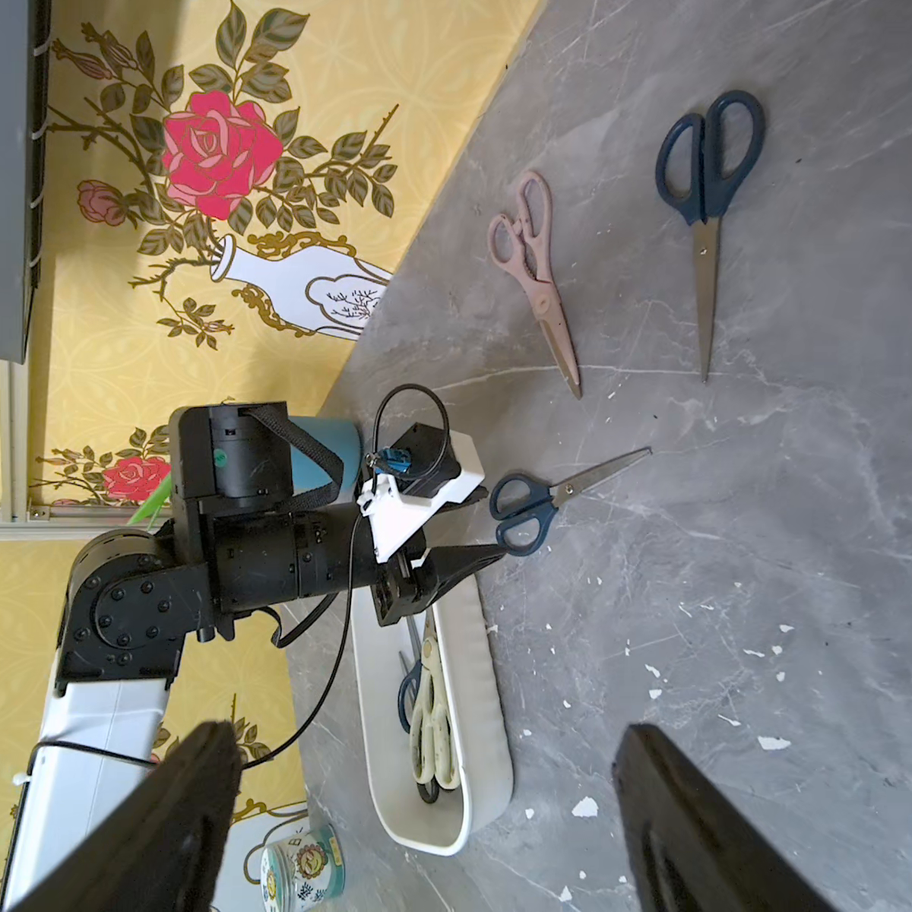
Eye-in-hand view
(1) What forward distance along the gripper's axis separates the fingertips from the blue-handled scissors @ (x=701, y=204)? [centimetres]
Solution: The blue-handled scissors @ (x=701, y=204): 31.2 cm.
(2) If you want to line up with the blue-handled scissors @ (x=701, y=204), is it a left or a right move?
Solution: Confirmed: right.
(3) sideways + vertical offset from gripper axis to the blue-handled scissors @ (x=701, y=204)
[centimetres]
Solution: Move the gripper 18.4 cm to the right and 7.7 cm up.
